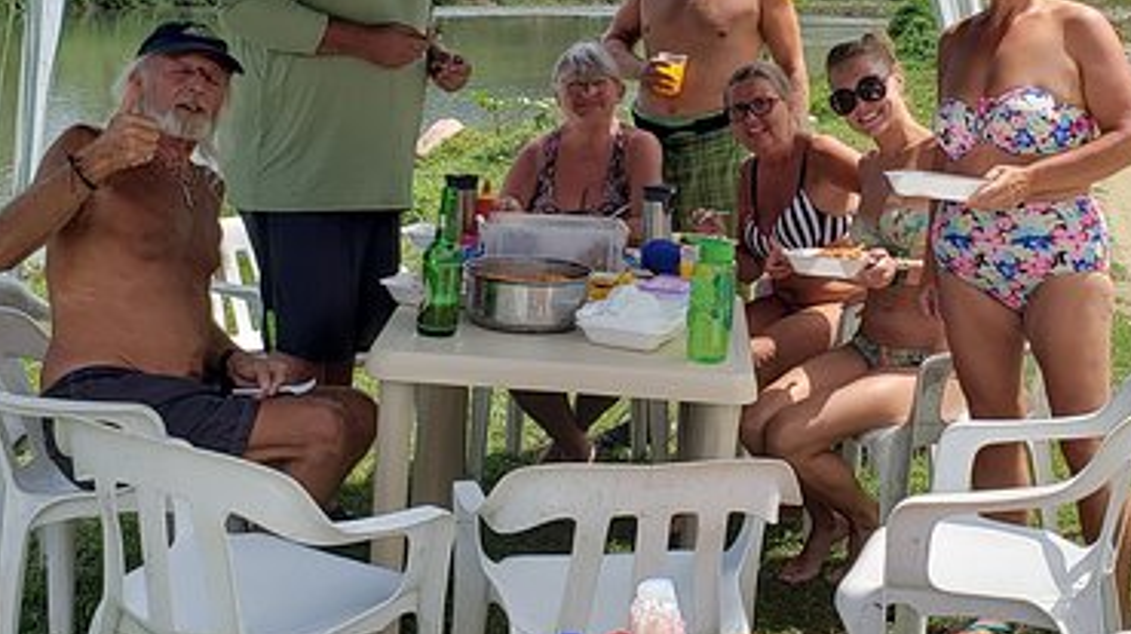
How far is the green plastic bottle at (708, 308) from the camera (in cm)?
278.7
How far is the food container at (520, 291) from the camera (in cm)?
292.0
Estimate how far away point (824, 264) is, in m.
3.363
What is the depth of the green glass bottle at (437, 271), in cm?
286.5
